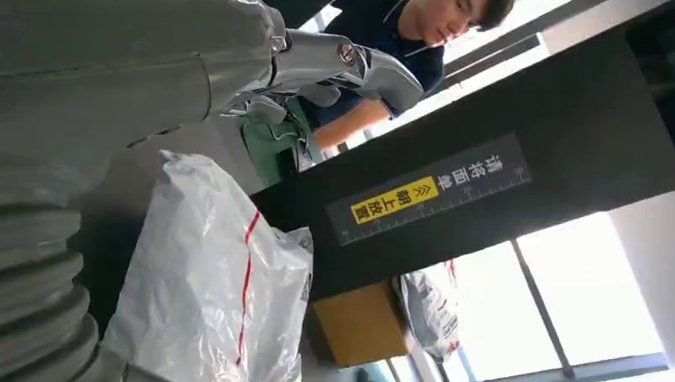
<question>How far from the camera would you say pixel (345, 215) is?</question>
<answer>37.2 cm</answer>
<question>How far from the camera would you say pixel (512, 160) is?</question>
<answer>33.1 cm</answer>
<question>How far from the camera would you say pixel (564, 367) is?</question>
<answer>170.6 cm</answer>
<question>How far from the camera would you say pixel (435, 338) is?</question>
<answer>43.8 cm</answer>
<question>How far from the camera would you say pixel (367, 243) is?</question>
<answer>36.9 cm</answer>
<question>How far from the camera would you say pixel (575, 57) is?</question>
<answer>31.3 cm</answer>
